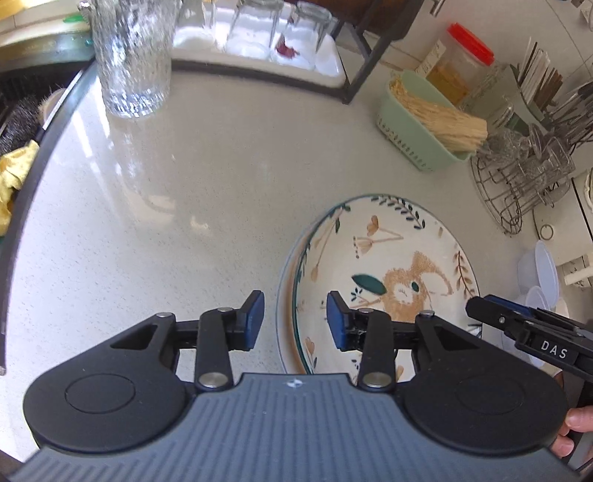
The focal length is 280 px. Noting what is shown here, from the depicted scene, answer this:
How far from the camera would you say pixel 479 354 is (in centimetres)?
6.2

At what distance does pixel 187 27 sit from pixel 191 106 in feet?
0.457

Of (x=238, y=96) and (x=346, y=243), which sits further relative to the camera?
(x=238, y=96)

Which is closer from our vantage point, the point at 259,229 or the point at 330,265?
the point at 330,265

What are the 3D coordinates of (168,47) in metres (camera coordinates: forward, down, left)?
(0.188, -0.166, 0.114)

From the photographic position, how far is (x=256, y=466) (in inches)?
1.38

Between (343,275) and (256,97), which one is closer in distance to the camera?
(343,275)

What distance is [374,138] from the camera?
0.325 metres

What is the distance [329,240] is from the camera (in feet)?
0.660

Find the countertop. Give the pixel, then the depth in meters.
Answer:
(208,178), 0.228 meters

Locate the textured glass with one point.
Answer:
(131, 55)

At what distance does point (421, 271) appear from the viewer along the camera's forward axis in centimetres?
22.1

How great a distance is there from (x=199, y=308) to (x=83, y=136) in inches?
7.92

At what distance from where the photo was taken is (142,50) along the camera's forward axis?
0.541ft

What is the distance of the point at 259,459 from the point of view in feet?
0.120

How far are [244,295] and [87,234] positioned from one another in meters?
0.136

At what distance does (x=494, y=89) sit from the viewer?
349 mm

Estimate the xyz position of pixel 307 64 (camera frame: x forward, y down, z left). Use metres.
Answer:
(0.308, -0.215, -0.014)

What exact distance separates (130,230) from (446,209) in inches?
13.94
